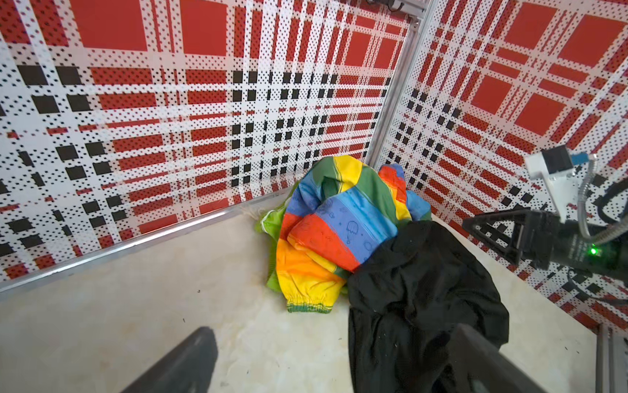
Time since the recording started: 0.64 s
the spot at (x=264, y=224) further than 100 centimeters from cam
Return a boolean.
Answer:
false
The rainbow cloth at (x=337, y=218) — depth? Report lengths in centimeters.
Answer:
43.0 centimeters
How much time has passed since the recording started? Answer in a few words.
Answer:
0.64 seconds
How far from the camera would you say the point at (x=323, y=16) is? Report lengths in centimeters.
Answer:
50.3 centimeters
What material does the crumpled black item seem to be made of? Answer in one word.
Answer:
Fabric
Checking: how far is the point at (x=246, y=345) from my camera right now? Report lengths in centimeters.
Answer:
38.2 centimeters
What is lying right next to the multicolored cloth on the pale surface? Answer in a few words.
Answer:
A black piece of cloth
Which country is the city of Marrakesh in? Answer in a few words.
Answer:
Morocco
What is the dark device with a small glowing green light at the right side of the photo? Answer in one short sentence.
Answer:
It looks like a robot arm with a gripper.
